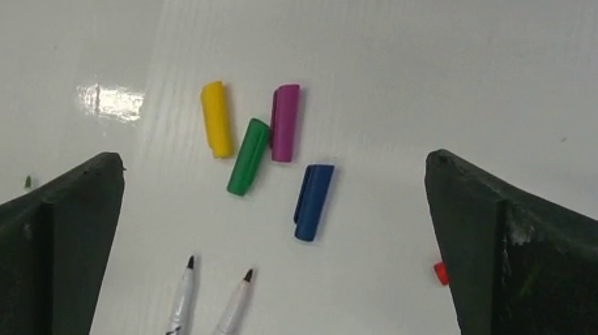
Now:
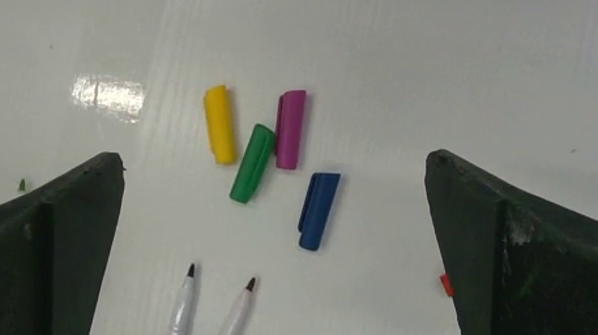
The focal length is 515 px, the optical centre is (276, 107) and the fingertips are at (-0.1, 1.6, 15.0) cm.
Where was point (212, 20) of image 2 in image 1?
[208, 18]
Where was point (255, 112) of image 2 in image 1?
[251, 107]
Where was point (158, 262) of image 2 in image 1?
[159, 257]
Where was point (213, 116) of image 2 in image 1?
[210, 112]
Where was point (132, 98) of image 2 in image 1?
[133, 95]
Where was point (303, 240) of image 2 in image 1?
[299, 231]
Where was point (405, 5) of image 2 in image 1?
[397, 1]
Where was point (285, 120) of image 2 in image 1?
[279, 114]
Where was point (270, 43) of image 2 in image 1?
[265, 40]
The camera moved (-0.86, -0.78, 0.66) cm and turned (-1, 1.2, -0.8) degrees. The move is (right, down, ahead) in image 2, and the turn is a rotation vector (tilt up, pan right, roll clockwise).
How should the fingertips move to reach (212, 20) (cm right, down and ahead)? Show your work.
Same point in image 1: (208, 18)
Lens distortion: small
With the camera's turn undone = (208, 18) rotated by (1, -1.2, 0.8) degrees = (198, 7)
Disparity in x = 198 - 212 = -14 px
Pixels from centre = 198 - 276 = -78 px
Depth = (focal length * move right - pixels from centre * move ahead) / disparity = (515 * (-0.86) - (-78) * 0.66) / (-14) = (-442.9 - (-51.48)) / (-14) = -391.42 / (-14) = 28.0 cm
Right of the camera = (x - centre x) * depth / focal length = (212 - 276) * 28.0 / 515 = -3.5 cm
Down from the camera = (y - centre y) * depth / focal length = (20 - 107) * 28.0 / 515 = -4.7 cm
From the fingertips = (right, down, depth) - fingertips = (-3.5, -4.7, 28.0) - (-0.1, 1.6, 15.0) = (-3.4, -6.3, 13.0) cm
If I closed now, would that point be between the fingertips? no
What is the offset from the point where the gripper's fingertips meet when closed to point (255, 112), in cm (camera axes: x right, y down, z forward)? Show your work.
Same point in image 1: (251, 107)
Lens distortion: small
With the camera's turn undone = (251, 107) rotated by (1, -1.2, 0.8) degrees = (240, 98)
Disparity in x = 240 - 255 = -15 px
Pixels from centre = 240 - 276 = -36 px
Depth = (focal length * move right - pixels from centre * move ahead) / disparity = (515 * (-0.86) - (-36) * 0.66) / (-15) = (-442.9 - (-23.76)) / (-15) = -419.14 / (-15) = 27.9 cm
Right of the camera = (x - centre x) * depth / focal length = (255 - 276) * 27.9 / 515 = -1.1 cm
Down from the camera = (y - centre y) * depth / focal length = (112 - 107) * 27.9 / 515 = 0.3 cm
From the fingertips = (right, down, depth) - fingertips = (-1.1, 0.3, 27.9) - (-0.1, 1.6, 15.0) = (-1.0, -1.3, 12.9) cm
If I closed now, would that point be between the fingertips? no
